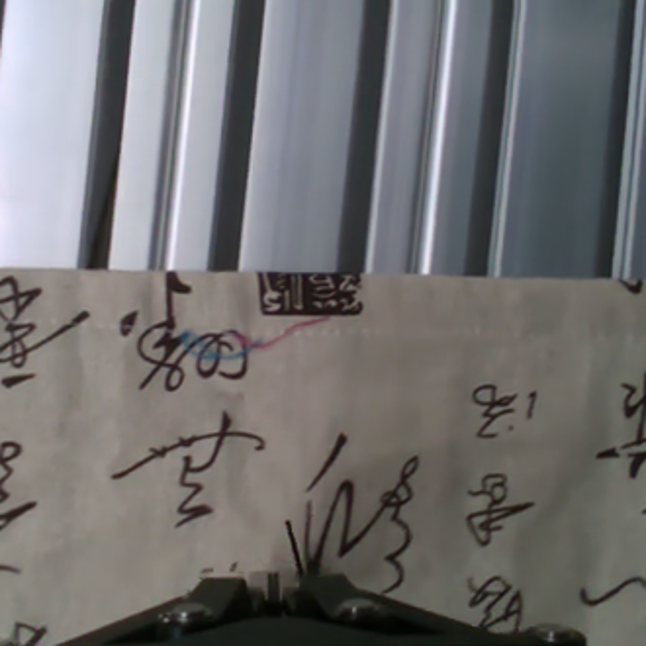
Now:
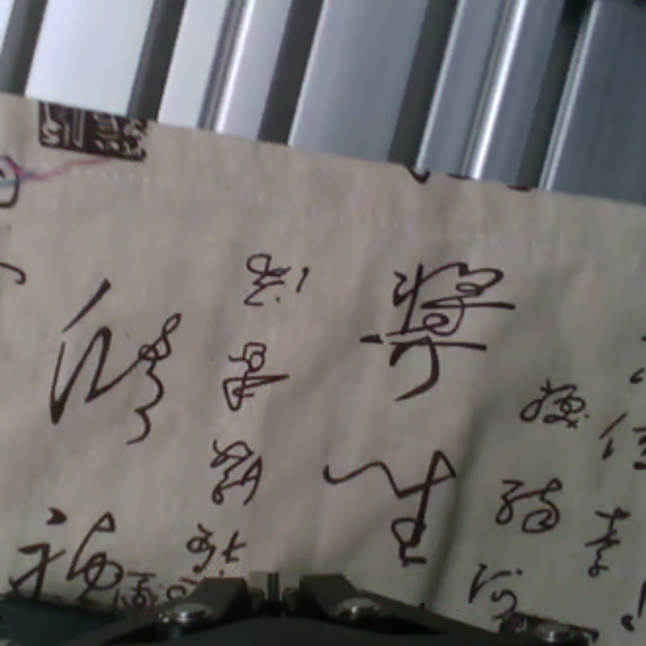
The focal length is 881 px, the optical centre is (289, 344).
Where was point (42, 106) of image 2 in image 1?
[261, 277]
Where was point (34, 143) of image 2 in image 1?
[256, 313]
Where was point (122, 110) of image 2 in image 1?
[331, 268]
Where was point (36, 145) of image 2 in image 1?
[258, 315]
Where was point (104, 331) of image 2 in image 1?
[346, 484]
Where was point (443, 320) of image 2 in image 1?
out of view
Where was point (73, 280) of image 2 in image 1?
[310, 439]
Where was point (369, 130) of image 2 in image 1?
[570, 249]
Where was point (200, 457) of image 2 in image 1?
[457, 597]
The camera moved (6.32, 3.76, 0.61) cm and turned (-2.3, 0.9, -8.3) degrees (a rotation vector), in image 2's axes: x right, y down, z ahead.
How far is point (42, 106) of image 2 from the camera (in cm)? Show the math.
In image 1: (261, 277)
Lens distortion: small
With the camera's turn undone = (261, 277) rotated by (2.3, -0.9, 8.3) degrees = (260, 237)
Shift in x = 260 − 42 = 218 px
Pixels from centre = 260 − 289 = -29 px
Depth = (focal length × move right − pixels from centre × move ahead) ÷ shift = (881 × 6.32 − (-29) × 0.61) ÷ 218 = (5567.92 − (-17.69)) ÷ 218 = 5585.61 ÷ 218 = 25.6 cm
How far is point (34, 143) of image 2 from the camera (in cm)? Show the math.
In image 1: (256, 313)
Lens distortion: small
With the camera's turn undone = (256, 313) rotated by (2.3, -0.9, 8.3) degrees = (249, 272)
Shift in x = 249 − 34 = 215 px
Pixels from centre = 249 − 289 = -40 px
Depth = (focal length × move right − pixels from centre × move ahead) ÷ shift = (881 × 6.32 − (-40) × 0.61) ÷ 215 = (5567.92 − (-24.4)) ÷ 215 = 5592.32 ÷ 215 = 26.0 cm
